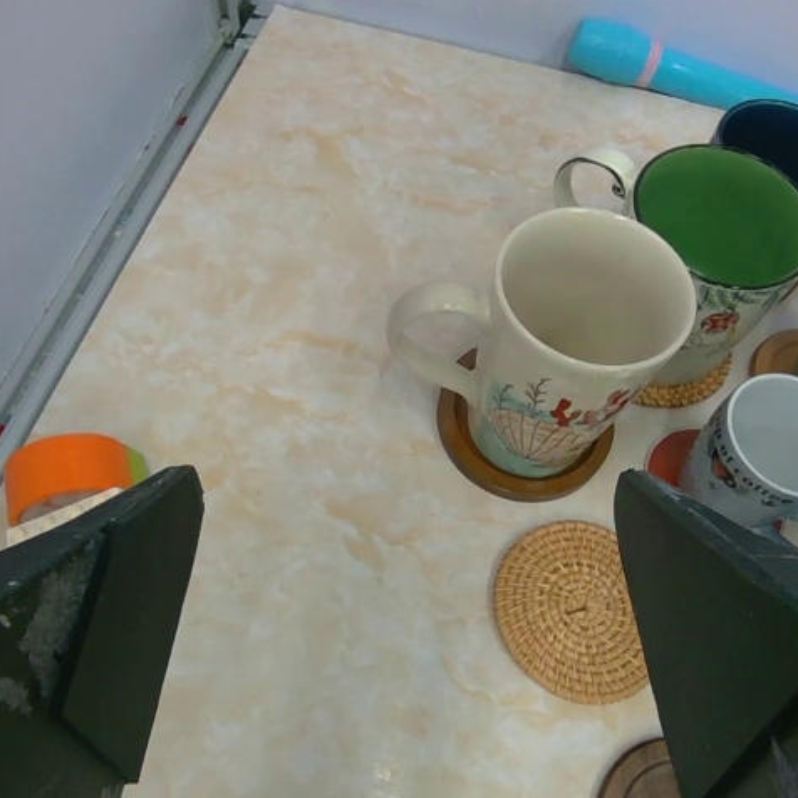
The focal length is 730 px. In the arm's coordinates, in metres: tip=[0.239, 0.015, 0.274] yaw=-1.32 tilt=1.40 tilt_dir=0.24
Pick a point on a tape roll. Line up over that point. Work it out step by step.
Tape roll: at (67, 466)
Going straight down, the gripper lands at: (365, 688)
Gap right in the picture ≈ -0.155 m
Gap up in the picture ≈ 0.093 m
Picture right, in the arm's axes = (cos(yaw), sin(yaw)) = (cos(-1.32), sin(-1.32)) = (0.248, -0.969)
Picture up, in the arm's axes = (-sin(yaw), cos(yaw)) = (0.969, 0.248)
Move = gap right × picture right + gap up × picture up = -0.155 × (0.248, -0.969) + 0.093 × (0.969, 0.248) = (0.052, 0.173) m
New position = tip + move = (0.239, 0.015) + (0.052, 0.173) = (0.291, 0.188) m
Distance to move = √(0.052² + 0.173²) = 0.181 m
Lined up before the move (within 0.02 m)? 0.181 ≥ 0.02, so no
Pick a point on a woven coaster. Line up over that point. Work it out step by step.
Woven coaster: at (565, 621)
Going straight down, the gripper lands at: (365, 688)
Gap right in the picture ≈ 0.108 m
Gap up in the picture ≈ 0.034 m
Picture right, in the arm's axes = (cos(yaw), sin(yaw)) = (cos(-1.32), sin(-1.32)) = (0.248, -0.969)
Picture up, in the arm's axes = (-sin(yaw), cos(yaw)) = (0.969, 0.248)
Move = gap right × picture right + gap up × picture up = 0.108 × (0.248, -0.969) + 0.034 × (0.969, 0.248) = (0.060, -0.096) m
New position = tip + move = (0.239, 0.015) + (0.060, -0.096) = (0.299, -0.081) m
Distance to move = √(0.060² + (-0.096)²) = 0.113 m
Lined up before the move (within 0.02 m)? 0.113 ≥ 0.02, so no
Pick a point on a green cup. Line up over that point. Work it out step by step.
Green cup: at (713, 202)
Going straight down, the gripper lands at: (365, 688)
Gap right in the picture ≈ 0.195 m
Gap up in the picture ≈ 0.256 m
Picture right, in the arm's axes = (cos(yaw), sin(yaw)) = (cos(-1.32), sin(-1.32)) = (0.248, -0.969)
Picture up, in the arm's axes = (-sin(yaw), cos(yaw)) = (0.969, 0.248)
Move = gap right × picture right + gap up × picture up = 0.195 × (0.248, -0.969) + 0.256 × (0.969, 0.248) = (0.296, -0.125) m
New position = tip + move = (0.239, 0.015) + (0.296, -0.125) = (0.535, -0.110) m
Distance to move = √(0.296² + (-0.125)²) = 0.321 m
Lined up before the move (within 0.02 m)? 0.321 ≥ 0.02, so no
